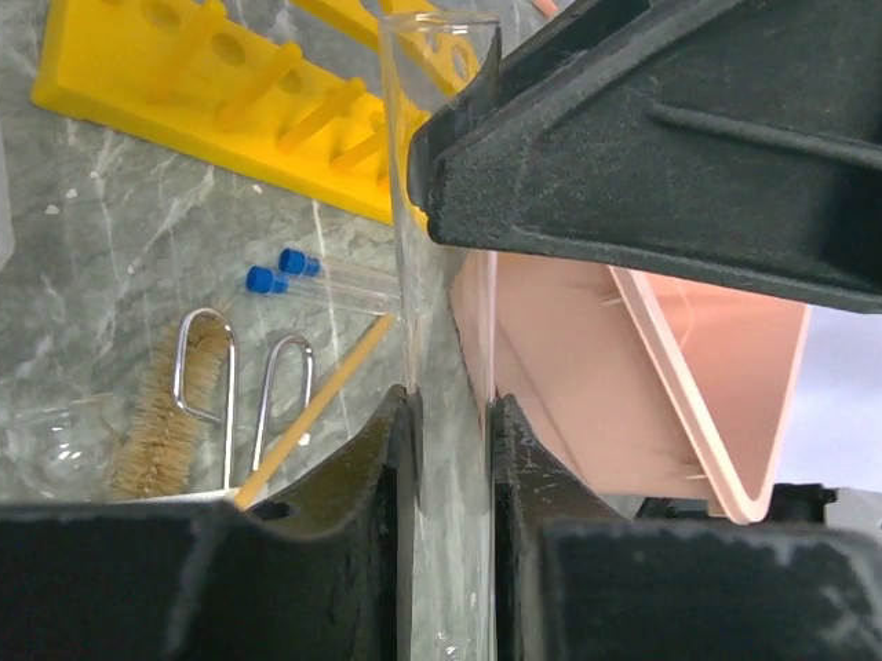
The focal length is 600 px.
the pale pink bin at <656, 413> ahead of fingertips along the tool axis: 9.1 cm
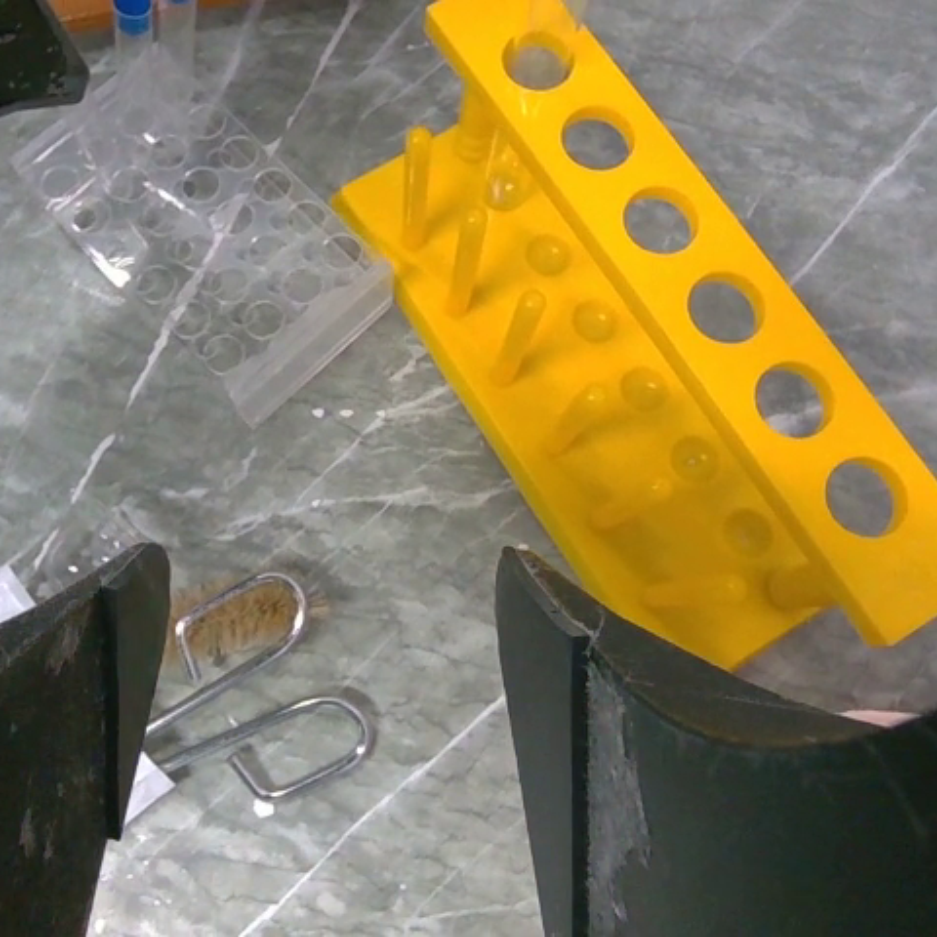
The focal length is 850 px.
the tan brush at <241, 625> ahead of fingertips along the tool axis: 7.1 cm
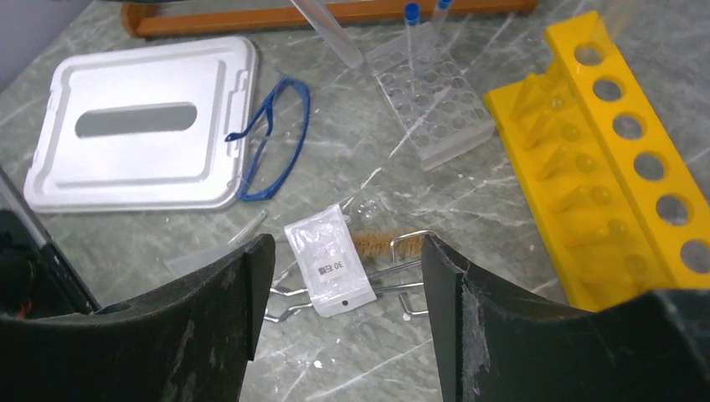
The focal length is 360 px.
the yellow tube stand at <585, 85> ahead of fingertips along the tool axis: 15.6 cm
